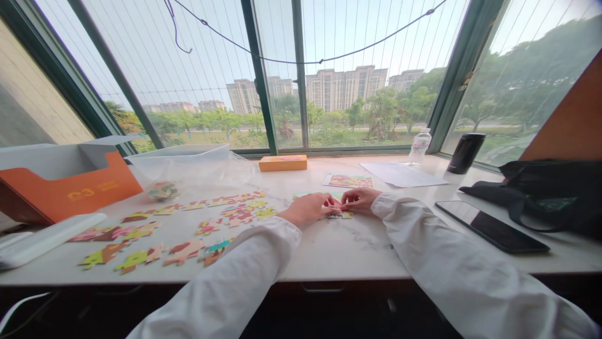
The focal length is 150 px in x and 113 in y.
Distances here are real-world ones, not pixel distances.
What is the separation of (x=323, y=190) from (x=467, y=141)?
61.5 centimetres

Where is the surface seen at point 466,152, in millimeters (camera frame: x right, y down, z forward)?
(618, -74, 580)

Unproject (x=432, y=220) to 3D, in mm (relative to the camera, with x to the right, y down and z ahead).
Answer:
(227, 131, 272)

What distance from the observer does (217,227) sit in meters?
0.35

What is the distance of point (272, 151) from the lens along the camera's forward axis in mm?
876

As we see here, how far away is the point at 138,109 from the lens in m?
0.78

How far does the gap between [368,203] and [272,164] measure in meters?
0.47

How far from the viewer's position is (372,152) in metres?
0.94

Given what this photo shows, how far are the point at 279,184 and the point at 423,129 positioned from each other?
2.338 feet

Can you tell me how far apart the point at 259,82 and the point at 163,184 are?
0.68 metres

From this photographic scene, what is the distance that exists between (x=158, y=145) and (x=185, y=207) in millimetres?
818

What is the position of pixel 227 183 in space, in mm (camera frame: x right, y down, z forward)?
(-308, 85, 564)

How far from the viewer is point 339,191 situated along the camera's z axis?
0.48 meters

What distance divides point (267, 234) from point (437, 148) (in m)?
1.11

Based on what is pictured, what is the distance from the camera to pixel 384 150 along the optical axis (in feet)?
3.10

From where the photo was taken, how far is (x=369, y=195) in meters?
0.38

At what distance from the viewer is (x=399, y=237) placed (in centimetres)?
27.6

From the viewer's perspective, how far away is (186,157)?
575 millimetres
